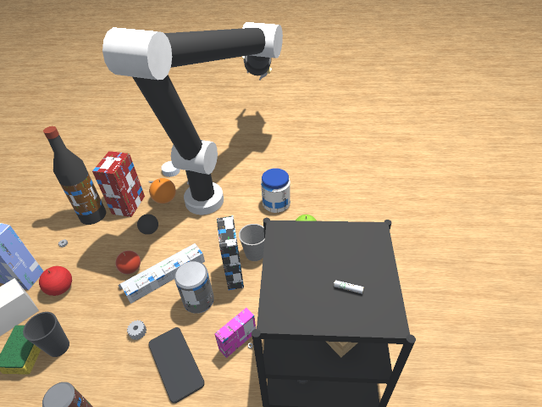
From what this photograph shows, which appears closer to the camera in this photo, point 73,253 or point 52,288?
point 52,288

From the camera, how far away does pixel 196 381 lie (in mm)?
827

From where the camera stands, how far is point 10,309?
91.1cm

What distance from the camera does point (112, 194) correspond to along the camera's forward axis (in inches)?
44.38

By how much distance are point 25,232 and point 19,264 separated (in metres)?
0.22

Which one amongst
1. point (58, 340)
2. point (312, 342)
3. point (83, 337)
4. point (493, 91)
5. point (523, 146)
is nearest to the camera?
point (312, 342)

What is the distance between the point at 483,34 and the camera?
1.98m

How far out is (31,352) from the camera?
2.837ft

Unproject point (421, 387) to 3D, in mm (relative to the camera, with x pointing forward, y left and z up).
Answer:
(807, -300, -368)

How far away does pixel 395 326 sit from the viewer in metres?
0.58

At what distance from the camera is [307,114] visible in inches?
60.40

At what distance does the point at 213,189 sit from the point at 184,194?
0.09 metres

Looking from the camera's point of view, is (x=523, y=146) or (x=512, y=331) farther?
(x=523, y=146)

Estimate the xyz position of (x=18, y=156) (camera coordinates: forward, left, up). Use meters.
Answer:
(1.417, 0.887, 0.165)

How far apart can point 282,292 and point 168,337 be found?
15.72 inches

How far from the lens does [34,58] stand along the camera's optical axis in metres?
1.99

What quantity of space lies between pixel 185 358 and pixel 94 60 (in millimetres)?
1627
